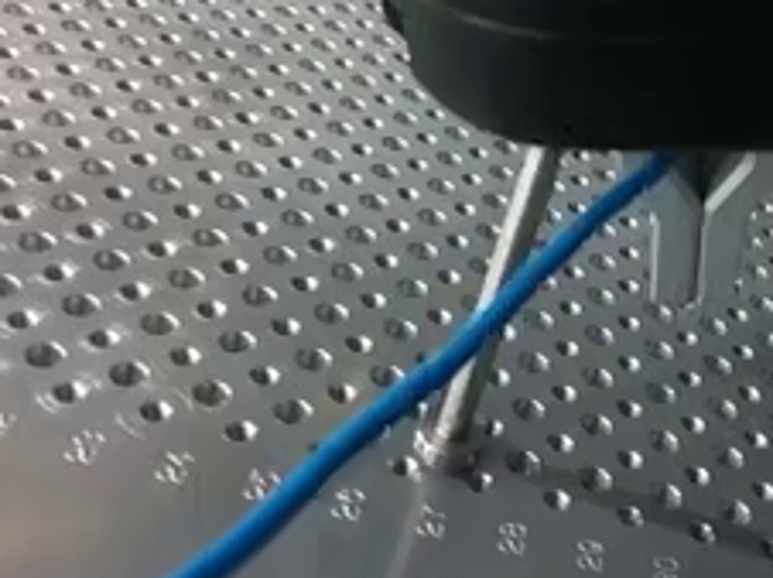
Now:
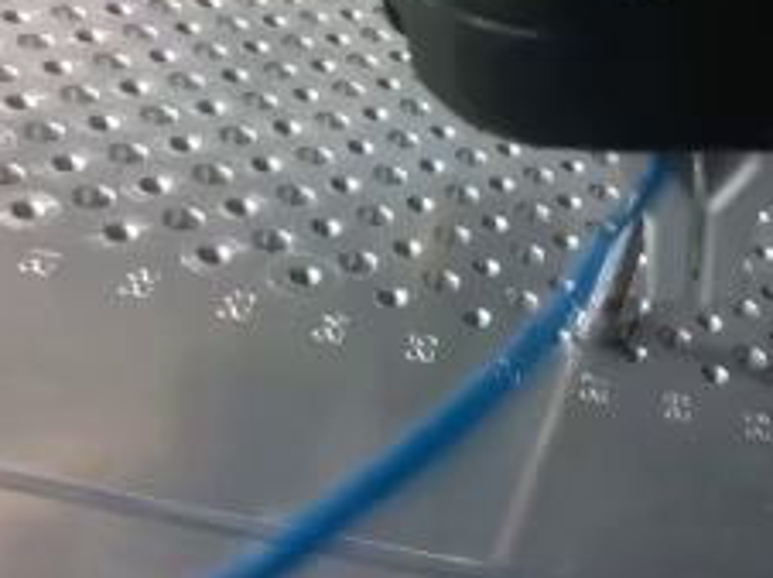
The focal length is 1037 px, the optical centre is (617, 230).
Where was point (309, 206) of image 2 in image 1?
[171, 336]
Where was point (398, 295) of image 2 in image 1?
[247, 429]
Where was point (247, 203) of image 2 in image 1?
[110, 335]
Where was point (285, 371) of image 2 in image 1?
[122, 517]
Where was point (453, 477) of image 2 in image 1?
out of view
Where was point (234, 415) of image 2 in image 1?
[65, 567]
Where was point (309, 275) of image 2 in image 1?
[161, 410]
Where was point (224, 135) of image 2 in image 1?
[98, 260]
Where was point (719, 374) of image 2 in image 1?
[562, 499]
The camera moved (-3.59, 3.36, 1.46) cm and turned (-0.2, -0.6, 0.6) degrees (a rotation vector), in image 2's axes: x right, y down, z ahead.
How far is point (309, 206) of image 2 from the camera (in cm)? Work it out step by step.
Match in image 1: (171, 336)
Lens distortion: small
Without the rotation = (171, 336) rotated by (0.2, 0.6, -0.6) degrees = (185, 336)
Parallax in y = 336 − 206 = 130 px
Pixels from centre = 336 − 230 = 106 px
Depth = (focal length × move down − pixels from centre × move ahead) / parallax = (1037 × 3.36 − 106 × 1.46) / 130 = (3484.32 − 154.76) / 130 = 3329.56 / 130 = 25.6 cm
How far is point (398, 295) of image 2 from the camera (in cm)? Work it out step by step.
Match in image 1: (247, 429)
Lens distortion: small
Without the rotation = (247, 429) rotated by (0.2, 0.6, -0.6) degrees = (262, 428)
Parallax in x = 262 − 398 = -136 px
Pixels from centre = 262 − 617 = -355 px
Depth = (focal length × move right − pixels from centre × move ahead) / parallax = (1037 × (-3.59) − (-355) × 1.46) / (-136) = (-3722.83 − (-518.3)) / (-136) = -3204.53 / (-136) = 23.6 cm
